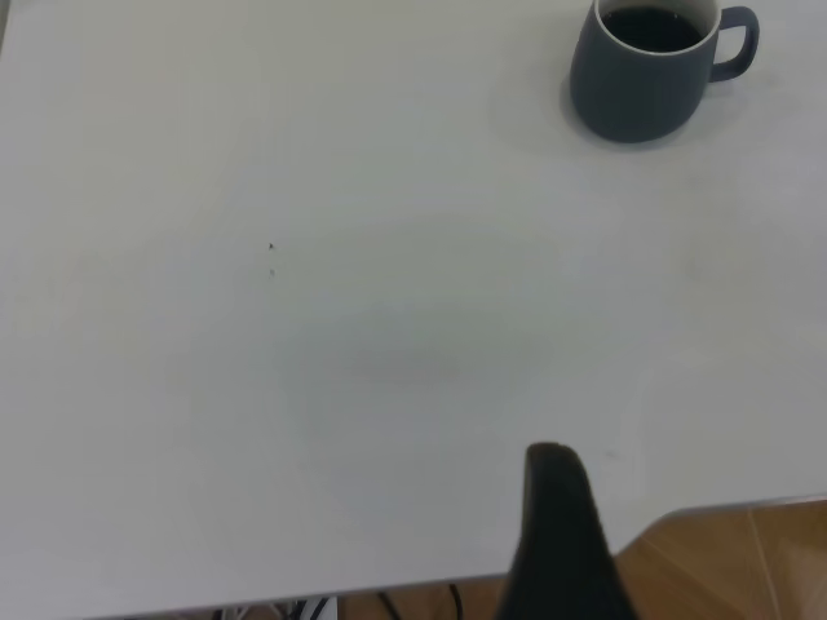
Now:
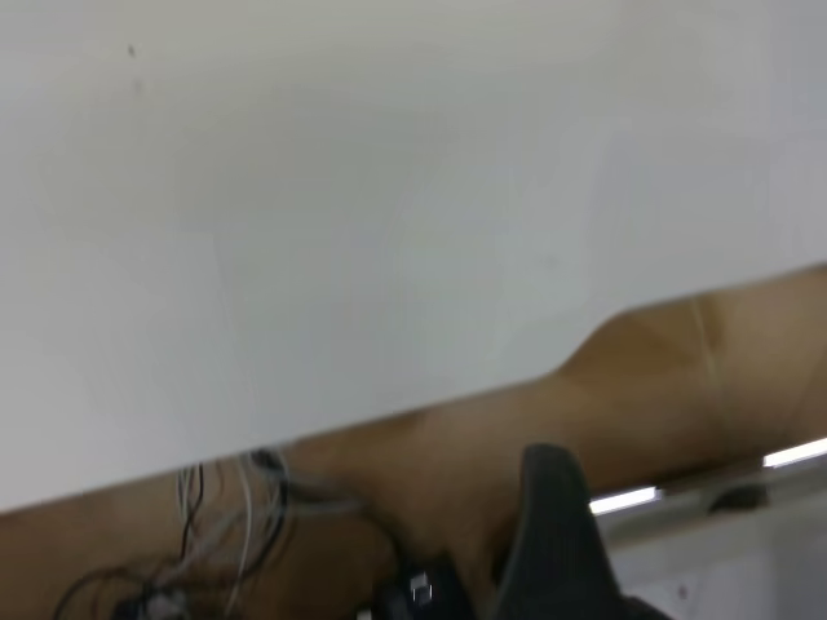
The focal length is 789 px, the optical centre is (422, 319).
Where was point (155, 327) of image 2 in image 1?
[240, 464]
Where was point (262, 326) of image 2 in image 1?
[336, 476]
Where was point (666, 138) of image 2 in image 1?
[726, 356]
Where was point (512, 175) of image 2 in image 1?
[581, 370]
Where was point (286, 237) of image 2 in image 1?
[370, 399]
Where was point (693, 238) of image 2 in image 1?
[751, 449]
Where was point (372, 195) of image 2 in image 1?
[452, 372]
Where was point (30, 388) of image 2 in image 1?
[117, 505]
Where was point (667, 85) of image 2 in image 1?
[728, 312]
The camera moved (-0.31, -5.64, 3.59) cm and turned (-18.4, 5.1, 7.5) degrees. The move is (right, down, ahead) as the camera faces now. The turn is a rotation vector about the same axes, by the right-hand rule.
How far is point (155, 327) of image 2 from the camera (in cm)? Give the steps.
Match in image 1: (240, 464)
Lens distortion: small
Corrected for the turn = (240, 464) rotated by (18.4, -5.1, -7.5) degrees = (171, 237)
Disparity in y = 237 - 327 = -90 px
Pixels from centre = 237 - 319 = -82 px
Depth = (focal length * move down - pixels from centre * move ahead) / disparity = (789 * (-5.64) - (-82) * 3.59) / (-90) = (-4449.96 - (-294.38)) / (-90) = -4155.58 / (-90) = 46.2 cm
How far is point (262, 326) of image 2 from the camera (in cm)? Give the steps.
Match in image 1: (336, 476)
Lens distortion: small
Corrected for the turn = (336, 476) rotated by (18.4, -5.1, -7.5) degrees = (270, 236)
Disparity in y = 236 - 326 = -90 px
Pixels from centre = 236 - 319 = -83 px
Depth = (focal length * move down - pixels from centre * move ahead) / disparity = (789 * (-5.64) - (-83) * 3.59) / (-90) = (-4449.96 - (-297.97)) / (-90) = -4151.99 / (-90) = 46.1 cm
